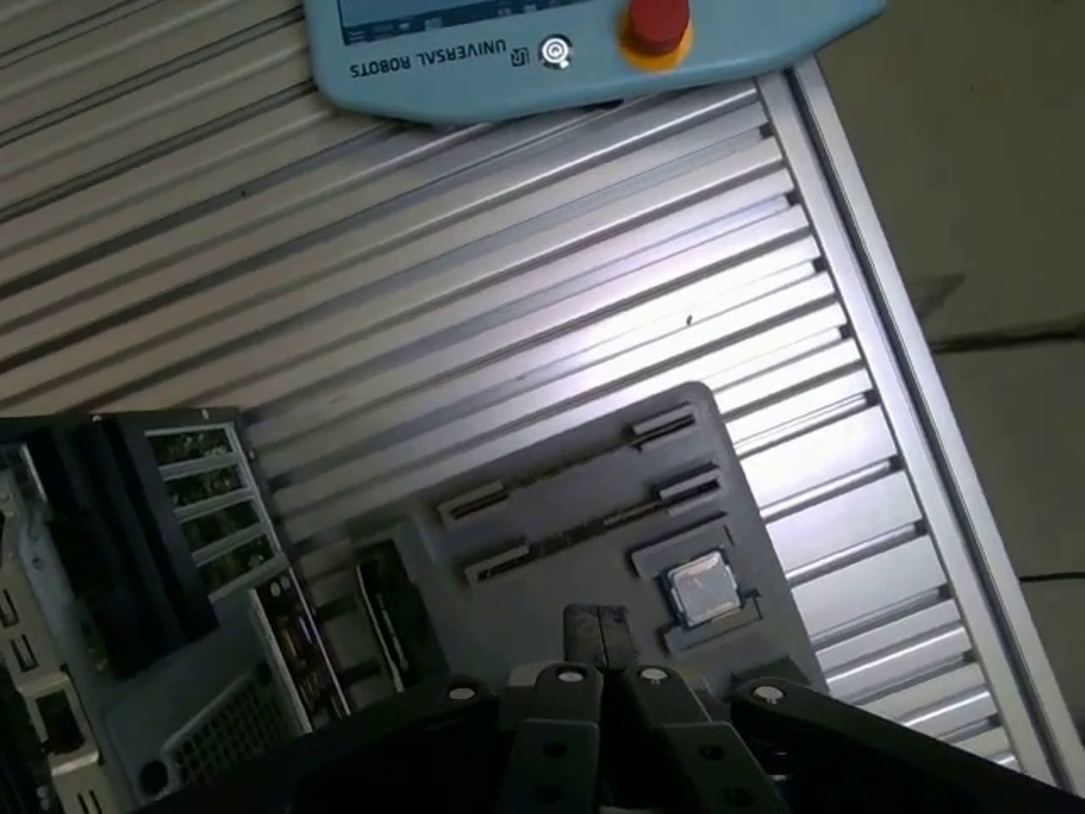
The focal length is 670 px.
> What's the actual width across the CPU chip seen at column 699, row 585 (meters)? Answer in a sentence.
A gripper closing on the CPU chip seen at column 699, row 585 needs an opening of about 0.036 m.
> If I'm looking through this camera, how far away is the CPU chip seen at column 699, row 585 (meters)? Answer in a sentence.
The CPU chip seen at column 699, row 585 has a depth from the camera of 0.356 m.
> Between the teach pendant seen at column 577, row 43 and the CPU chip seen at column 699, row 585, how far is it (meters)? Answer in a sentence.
The CPU chip seen at column 699, row 585 and the teach pendant seen at column 577, row 43 are 0.282 m apart.
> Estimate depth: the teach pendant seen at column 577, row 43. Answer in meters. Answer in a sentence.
Looking through the camera, the teach pendant seen at column 577, row 43 is about 0.325 m away.
